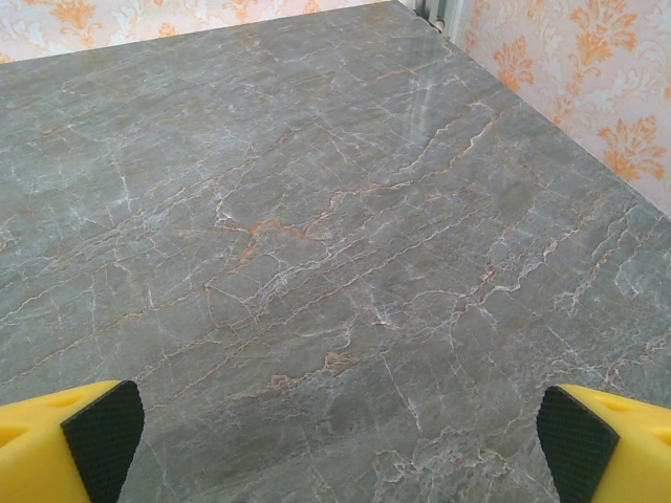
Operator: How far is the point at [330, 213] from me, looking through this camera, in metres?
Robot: Looks like 0.221 metres.
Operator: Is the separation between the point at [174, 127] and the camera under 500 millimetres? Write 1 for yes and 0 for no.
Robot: 1
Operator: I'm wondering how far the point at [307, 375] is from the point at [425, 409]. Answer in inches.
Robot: Approximately 1.9 inches.
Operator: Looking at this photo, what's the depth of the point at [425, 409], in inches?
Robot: The point at [425, 409] sits about 6.1 inches away.
